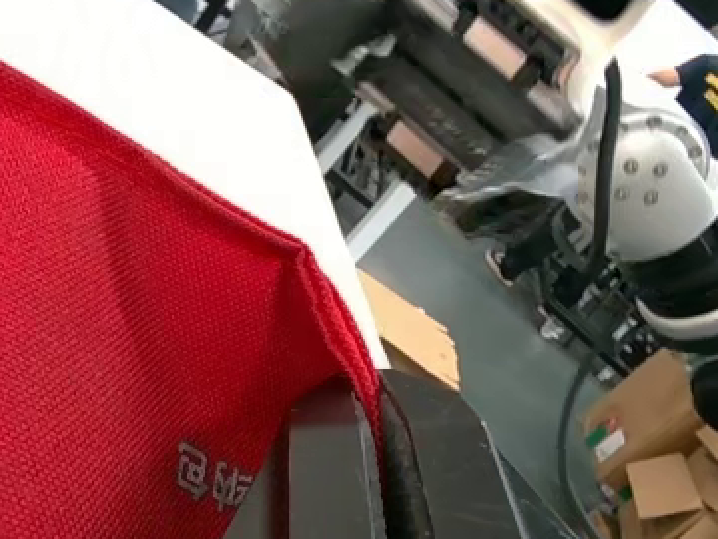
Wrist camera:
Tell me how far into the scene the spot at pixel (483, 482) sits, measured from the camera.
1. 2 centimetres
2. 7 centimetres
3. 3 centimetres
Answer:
2
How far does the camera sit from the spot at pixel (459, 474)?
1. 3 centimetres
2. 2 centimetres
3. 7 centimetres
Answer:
3
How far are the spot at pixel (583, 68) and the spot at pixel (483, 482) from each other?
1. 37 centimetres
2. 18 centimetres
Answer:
2
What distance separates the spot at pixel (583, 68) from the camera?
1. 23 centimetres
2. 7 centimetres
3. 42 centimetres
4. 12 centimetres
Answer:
1
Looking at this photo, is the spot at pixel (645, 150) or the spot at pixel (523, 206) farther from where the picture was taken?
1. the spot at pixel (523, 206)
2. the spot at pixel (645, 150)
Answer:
2
